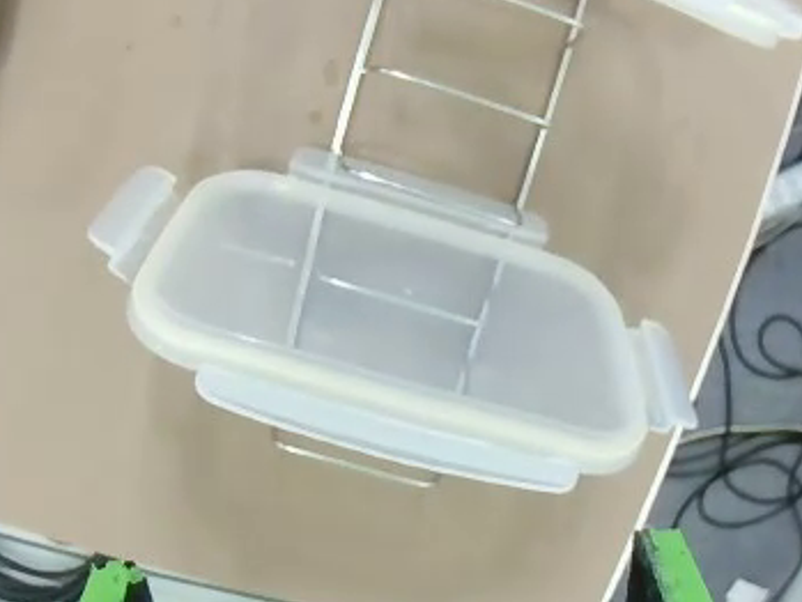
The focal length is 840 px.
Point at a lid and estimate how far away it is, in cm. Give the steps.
Location: (361, 322)
Opposite edges: (102, 247), (692, 415)
Size in pixels = √((692 − 102)² + (415 − 247)²) = 613 px
True size ≈ 22.2 cm
Depth = focal length × true size / size in pixels = 840 × 22.2 / 613 = 30.4 cm
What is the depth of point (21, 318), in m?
0.407
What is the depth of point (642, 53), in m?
0.367
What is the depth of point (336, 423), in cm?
25.3
